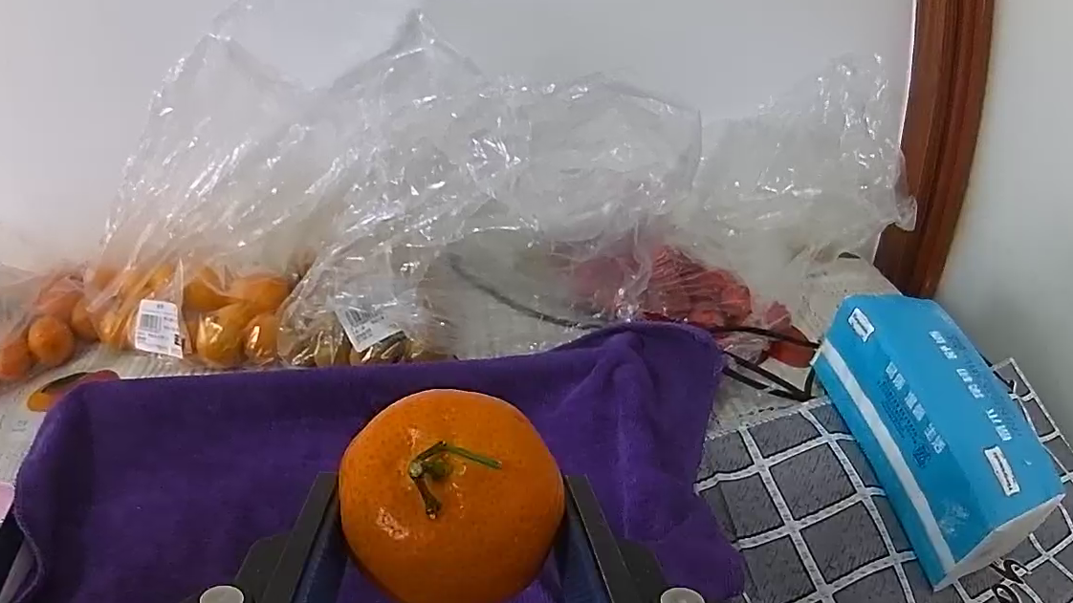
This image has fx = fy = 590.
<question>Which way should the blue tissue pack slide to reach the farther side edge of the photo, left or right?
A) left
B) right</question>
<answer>A</answer>
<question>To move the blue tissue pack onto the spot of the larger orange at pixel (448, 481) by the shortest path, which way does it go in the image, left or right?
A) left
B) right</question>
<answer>A</answer>
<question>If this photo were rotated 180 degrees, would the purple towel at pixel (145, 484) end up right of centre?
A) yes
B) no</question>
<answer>A</answer>
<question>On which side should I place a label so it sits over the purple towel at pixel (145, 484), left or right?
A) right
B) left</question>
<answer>B</answer>
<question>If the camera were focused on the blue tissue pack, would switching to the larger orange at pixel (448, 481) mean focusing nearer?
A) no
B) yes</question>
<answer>B</answer>
